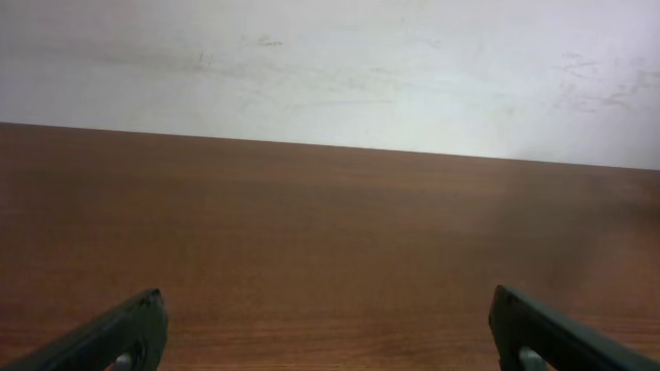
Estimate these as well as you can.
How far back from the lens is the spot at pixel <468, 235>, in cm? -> Approximately 43.6 cm
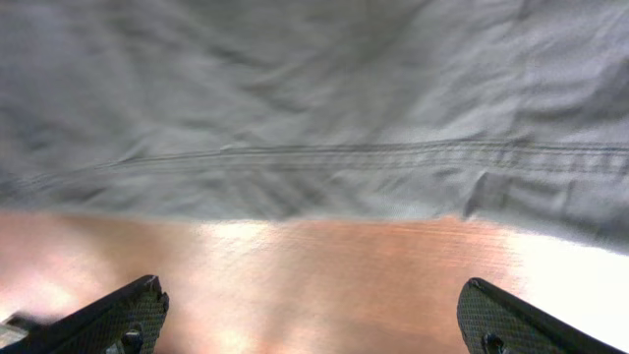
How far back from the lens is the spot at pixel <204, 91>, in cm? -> Approximately 18.4 cm
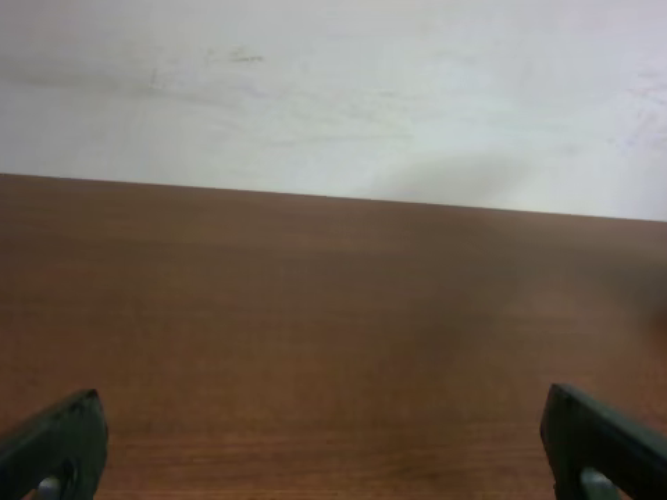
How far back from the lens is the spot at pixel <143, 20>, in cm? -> Approximately 50.4 cm
